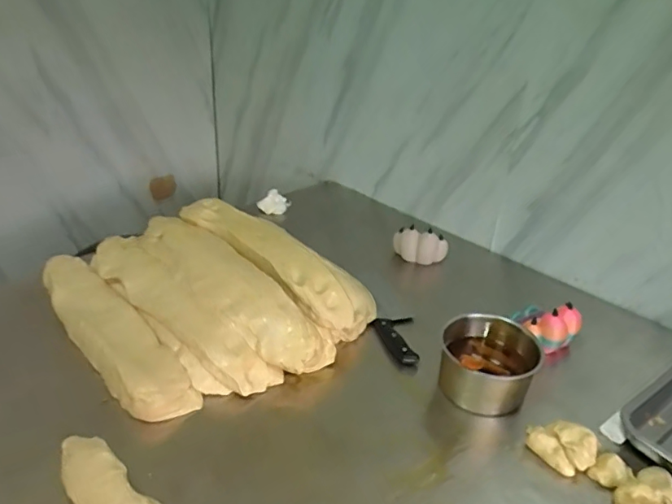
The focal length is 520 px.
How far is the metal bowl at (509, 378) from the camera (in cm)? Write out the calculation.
Endpoints: (439, 362), (542, 362)
Physical size ≈ 17.2 cm
Apparent size = 542 - 439 = 103 px
Distance from the camera = focal length · physical size / apparent size = 520 · 17.2 / 103 = 86.8 cm
